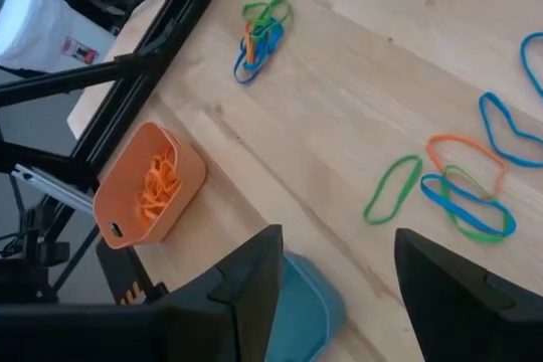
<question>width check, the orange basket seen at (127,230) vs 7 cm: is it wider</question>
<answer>Yes.</answer>
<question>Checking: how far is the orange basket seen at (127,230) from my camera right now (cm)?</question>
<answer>43 cm.</answer>
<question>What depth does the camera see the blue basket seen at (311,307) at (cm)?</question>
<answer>32 cm.</answer>
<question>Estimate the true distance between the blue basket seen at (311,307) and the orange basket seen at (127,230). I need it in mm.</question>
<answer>278 mm.</answer>
